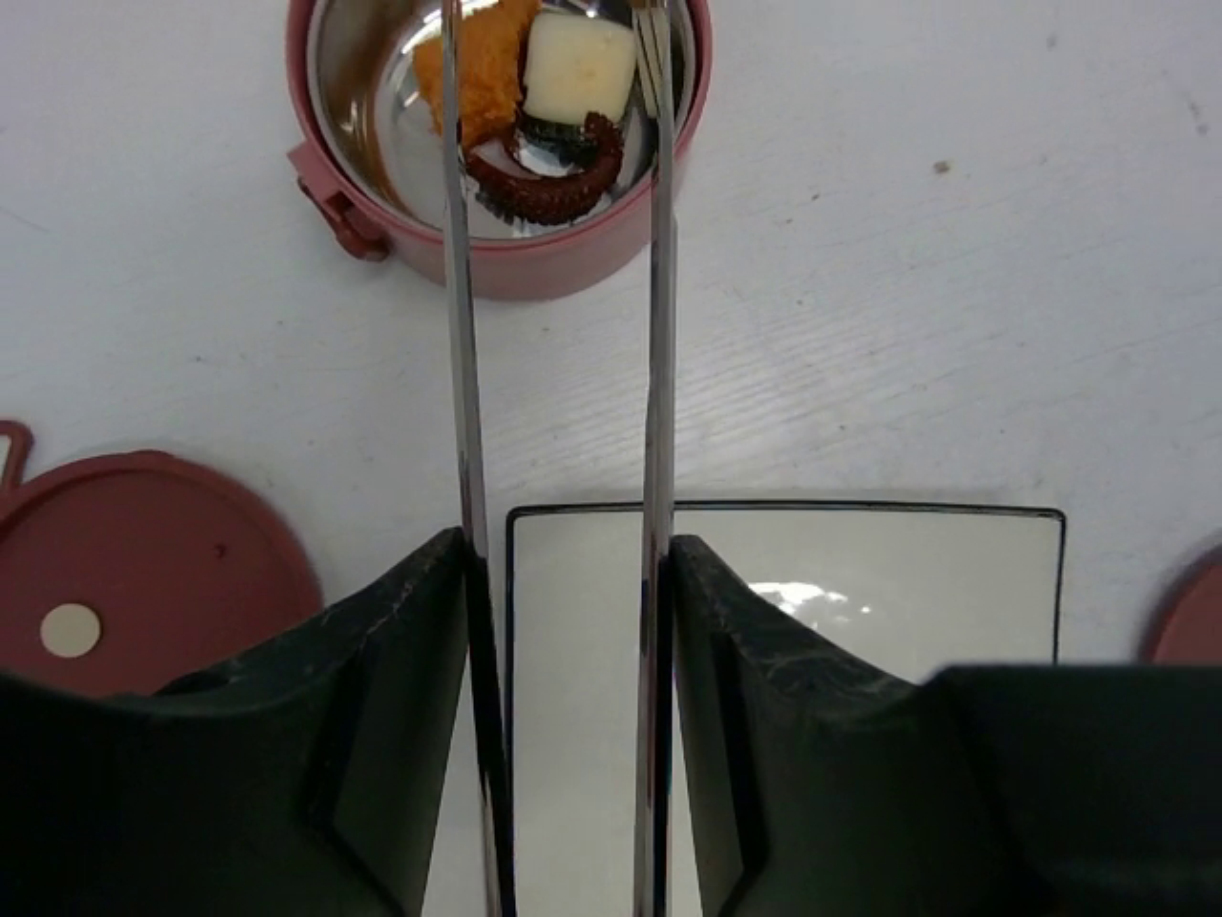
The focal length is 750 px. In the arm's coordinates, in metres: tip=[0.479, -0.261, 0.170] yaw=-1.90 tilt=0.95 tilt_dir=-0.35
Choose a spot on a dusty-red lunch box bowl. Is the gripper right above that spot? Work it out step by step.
Dusty-red lunch box bowl: at (501, 262)
Going straight down, the gripper lands at: (575, 533)
Offset right in the picture ≈ -0.026 m
Offset up in the picture ≈ 0.094 m
Picture right, in the arm's axes = (cos(yaw), sin(yaw)) = (cos(-1.90), sin(-1.90)) = (-0.323, -0.946)
Picture up, in the arm's axes = (-sin(yaw), cos(yaw)) = (0.946, -0.323)
Move = offset right × picture right + offset up × picture up = -0.026 × (-0.323, -0.946) + 0.094 × (0.946, -0.323) = (0.097, -0.006) m
New position = tip + move = (0.479, -0.261) + (0.097, -0.006) = (0.576, -0.267) m
Distance to move = √(0.097² + (-0.006)²) = 0.097 m
Lined up (within 0.02 m)? 0.097 ≥ 0.02, so no
